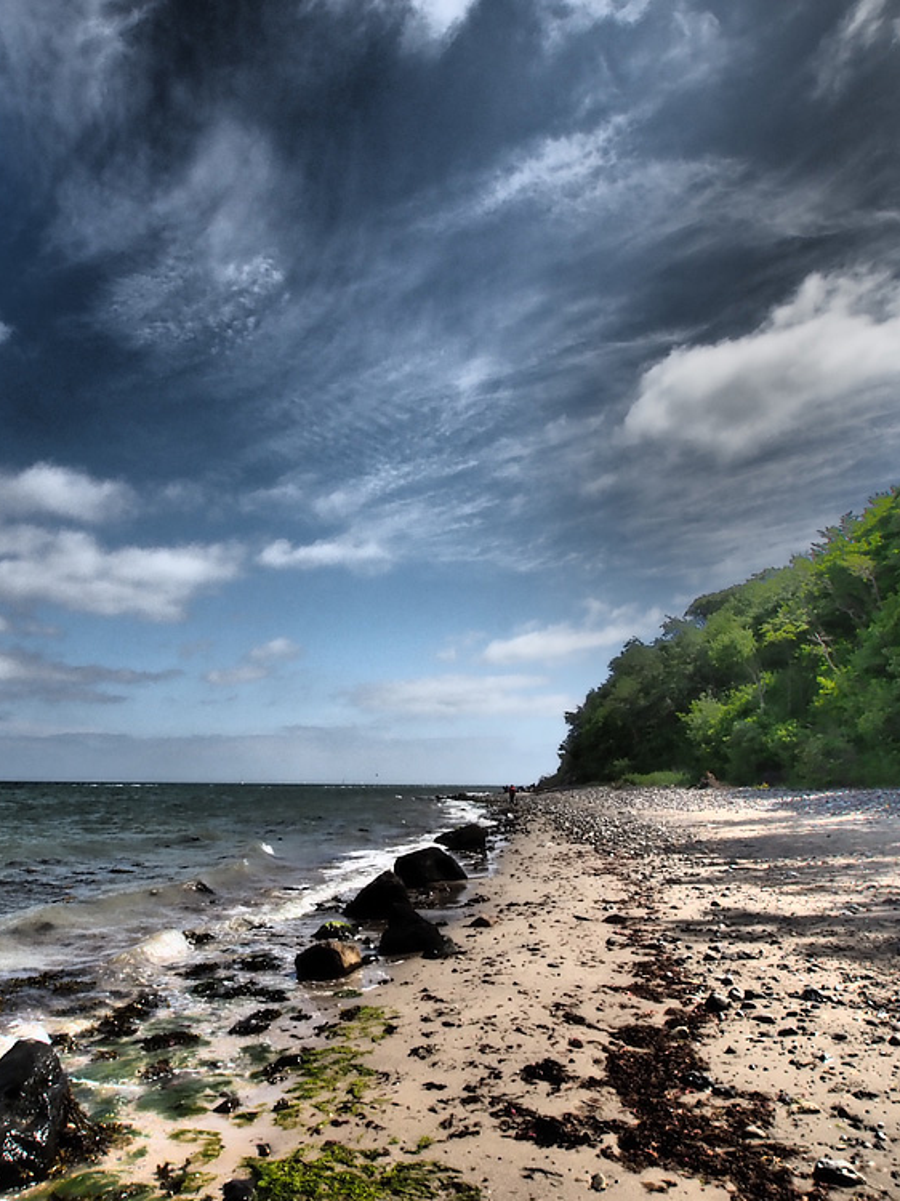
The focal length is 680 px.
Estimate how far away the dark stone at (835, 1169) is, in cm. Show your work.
Opposite edges: (813, 1168), (865, 1179)
Real span ≈ 28.0 cm
Apparent span = √((865 - 813)² + (1179 - 1168)²) = 53 px
Depth = focal length · real span / apparent span = 680 · 28.0 / 53 = 359.2 cm
